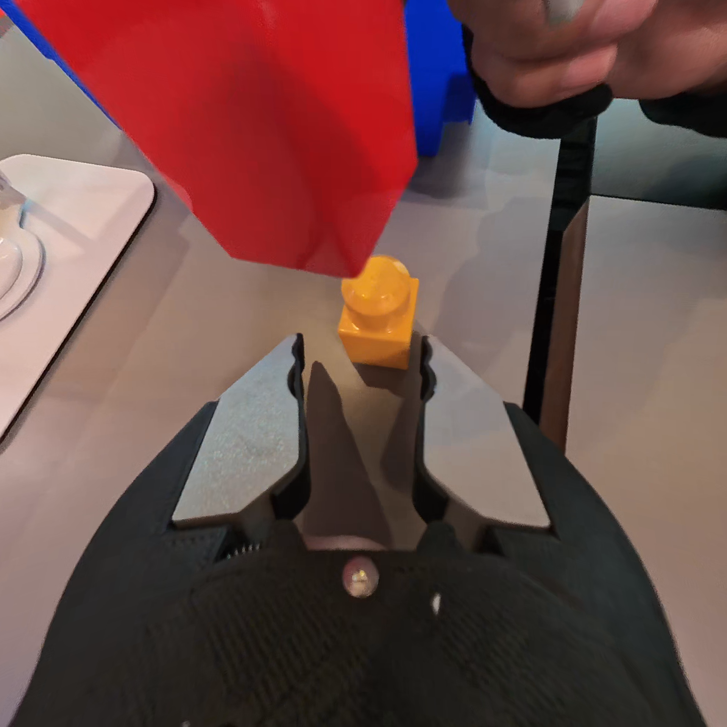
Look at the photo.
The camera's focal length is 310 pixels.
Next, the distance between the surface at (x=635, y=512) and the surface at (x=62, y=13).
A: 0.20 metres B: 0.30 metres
A: 0.20 metres
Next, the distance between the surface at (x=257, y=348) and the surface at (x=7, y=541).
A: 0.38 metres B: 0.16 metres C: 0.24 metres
B: 0.16 metres
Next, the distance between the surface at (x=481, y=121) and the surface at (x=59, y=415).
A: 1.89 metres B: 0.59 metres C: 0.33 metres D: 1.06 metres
C: 0.33 metres
